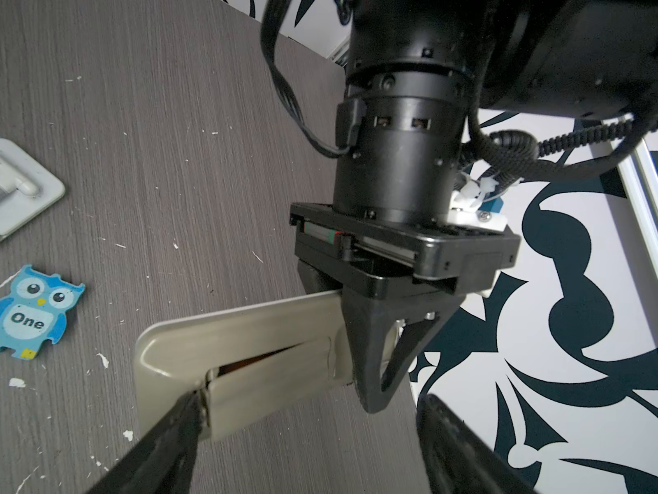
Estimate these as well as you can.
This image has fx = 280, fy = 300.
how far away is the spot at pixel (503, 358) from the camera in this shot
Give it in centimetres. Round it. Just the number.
54
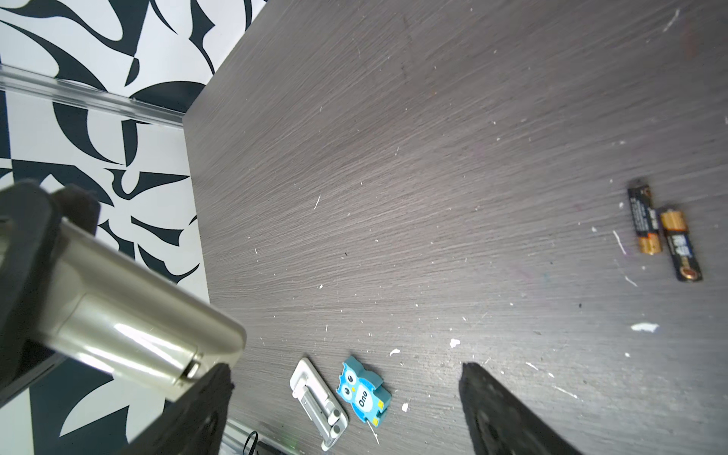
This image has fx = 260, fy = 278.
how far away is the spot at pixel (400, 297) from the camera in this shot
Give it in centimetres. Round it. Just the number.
30
